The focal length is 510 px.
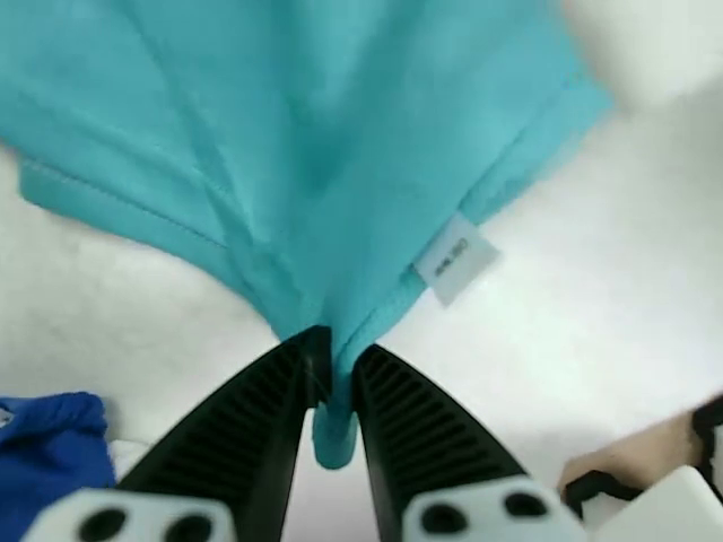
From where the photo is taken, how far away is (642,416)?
0.183 metres

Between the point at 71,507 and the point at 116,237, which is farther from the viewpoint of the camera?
the point at 116,237

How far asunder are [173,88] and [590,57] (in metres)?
0.117

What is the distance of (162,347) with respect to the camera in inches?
7.31

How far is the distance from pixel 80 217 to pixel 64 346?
0.182ft

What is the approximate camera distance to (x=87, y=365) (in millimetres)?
191

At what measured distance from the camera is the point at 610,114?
14.7cm

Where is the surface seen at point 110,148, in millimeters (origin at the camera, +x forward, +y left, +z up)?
(151, 74, 36)

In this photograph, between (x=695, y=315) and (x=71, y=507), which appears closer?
(x=71, y=507)

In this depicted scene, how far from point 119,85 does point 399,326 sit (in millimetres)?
113

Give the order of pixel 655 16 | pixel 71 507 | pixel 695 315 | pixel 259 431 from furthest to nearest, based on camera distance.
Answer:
pixel 695 315
pixel 655 16
pixel 259 431
pixel 71 507

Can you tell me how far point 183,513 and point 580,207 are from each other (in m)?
0.137

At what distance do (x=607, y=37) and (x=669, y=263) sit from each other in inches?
2.83

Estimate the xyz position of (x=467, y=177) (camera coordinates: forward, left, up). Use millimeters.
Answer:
(135, -28, 25)

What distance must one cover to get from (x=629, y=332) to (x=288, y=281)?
0.375 ft

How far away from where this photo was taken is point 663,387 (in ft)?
0.584

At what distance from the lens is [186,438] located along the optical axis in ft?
0.296

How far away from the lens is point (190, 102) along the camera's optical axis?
14.5 centimetres

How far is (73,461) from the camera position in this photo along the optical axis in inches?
6.70

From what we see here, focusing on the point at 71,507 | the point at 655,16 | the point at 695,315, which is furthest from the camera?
the point at 695,315

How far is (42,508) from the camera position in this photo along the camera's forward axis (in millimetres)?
165

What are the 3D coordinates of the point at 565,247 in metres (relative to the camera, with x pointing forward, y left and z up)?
(0.162, -0.065, 0.007)

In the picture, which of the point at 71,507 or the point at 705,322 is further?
the point at 705,322
